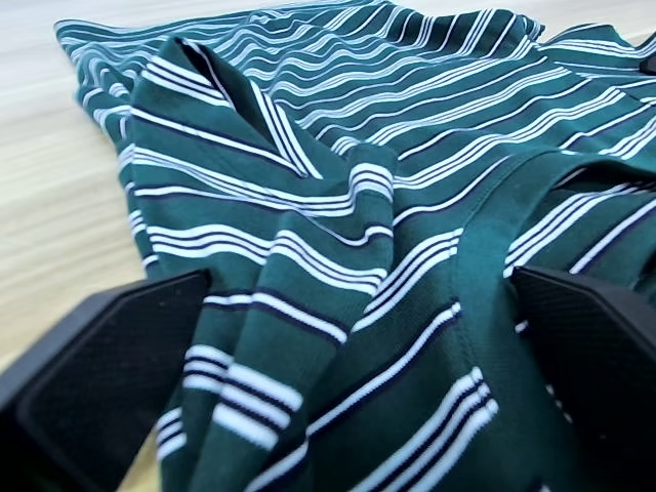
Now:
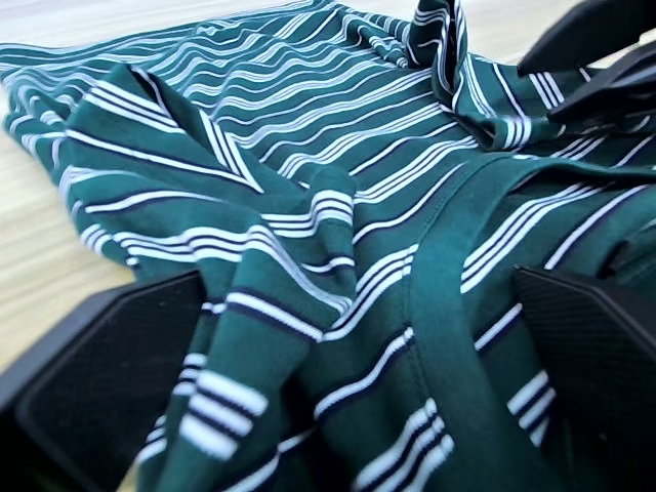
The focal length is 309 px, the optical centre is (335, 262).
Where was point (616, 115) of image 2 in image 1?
out of view
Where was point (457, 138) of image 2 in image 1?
[505, 132]
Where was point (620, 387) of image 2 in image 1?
on the gripper
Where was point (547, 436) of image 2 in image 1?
on the gripper
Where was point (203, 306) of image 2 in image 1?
on the gripper
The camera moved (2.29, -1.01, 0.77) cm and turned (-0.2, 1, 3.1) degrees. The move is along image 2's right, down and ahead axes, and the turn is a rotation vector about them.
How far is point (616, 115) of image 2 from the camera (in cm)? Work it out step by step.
Match in image 1: out of view, so can't triangulate
Estimated depth ≈ 14.5 cm
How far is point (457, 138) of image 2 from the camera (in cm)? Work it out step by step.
Match in image 1: (505, 132)
Lens distortion: small
With the camera's turn undone = (505, 132) rotated by (0.2, -1, -3.1) degrees = (491, 123)
Parallax in x = 491 − 457 = 34 px
Pixels from centre = 491 − 335 = 156 px
Depth = (focal length × move right − pixels from centre × move ahead) ÷ parallax = (309 × 2.29 − 156 × 0.77) ÷ 34 = (707.61 − 120.12) ÷ 34 = 587.49 ÷ 34 = 17.3 cm
